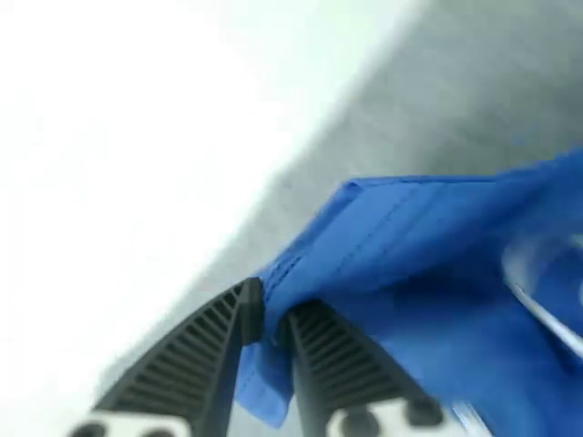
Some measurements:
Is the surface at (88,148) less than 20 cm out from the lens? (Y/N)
N
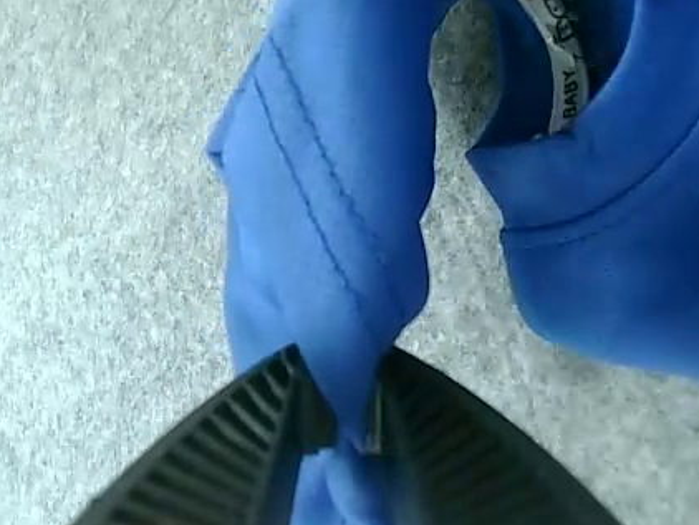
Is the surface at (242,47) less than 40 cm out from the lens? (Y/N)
Y
